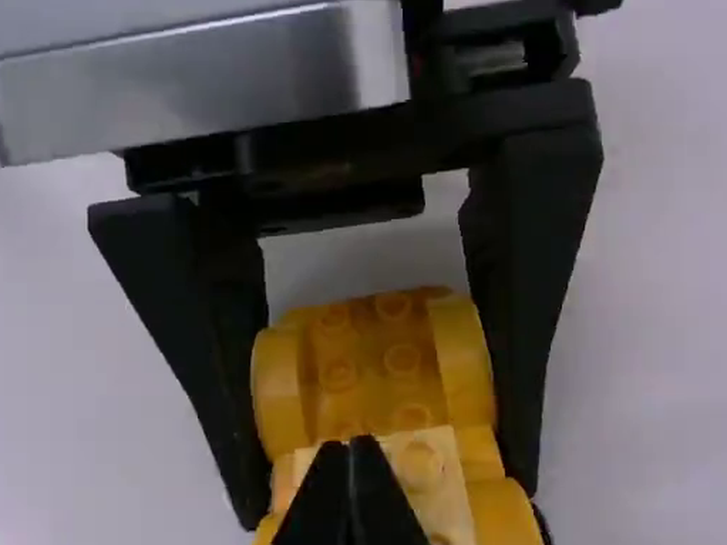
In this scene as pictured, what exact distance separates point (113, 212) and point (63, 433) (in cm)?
9.4

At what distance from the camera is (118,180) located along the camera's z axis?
0.793 feet

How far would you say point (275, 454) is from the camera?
0.13 metres

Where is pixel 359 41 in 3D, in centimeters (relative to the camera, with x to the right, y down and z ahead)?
(0.0, -2.0, 4.8)

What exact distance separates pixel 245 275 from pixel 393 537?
0.09 m

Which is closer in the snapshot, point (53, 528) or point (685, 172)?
point (53, 528)

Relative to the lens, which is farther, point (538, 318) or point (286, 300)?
point (286, 300)

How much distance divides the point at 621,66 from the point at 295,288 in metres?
0.17

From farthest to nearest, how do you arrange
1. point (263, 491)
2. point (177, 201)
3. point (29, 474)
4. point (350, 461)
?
point (29, 474) > point (263, 491) > point (177, 201) > point (350, 461)

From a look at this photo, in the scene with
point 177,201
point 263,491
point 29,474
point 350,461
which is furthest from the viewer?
point 29,474

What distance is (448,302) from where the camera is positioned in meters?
0.14

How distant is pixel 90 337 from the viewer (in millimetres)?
188

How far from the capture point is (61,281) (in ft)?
0.68

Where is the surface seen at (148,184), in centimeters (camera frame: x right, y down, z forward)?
(-4.3, -1.8, 11.1)

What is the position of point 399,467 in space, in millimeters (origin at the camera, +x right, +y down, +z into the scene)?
(7, 37, 105)

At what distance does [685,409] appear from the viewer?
0.14 meters

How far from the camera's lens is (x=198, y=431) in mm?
159

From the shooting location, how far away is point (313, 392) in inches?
5.20

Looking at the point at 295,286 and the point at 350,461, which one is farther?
the point at 295,286

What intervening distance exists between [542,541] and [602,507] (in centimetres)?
3.6

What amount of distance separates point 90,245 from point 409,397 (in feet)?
0.50

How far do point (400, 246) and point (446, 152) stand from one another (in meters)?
0.08

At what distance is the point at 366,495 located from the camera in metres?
0.07
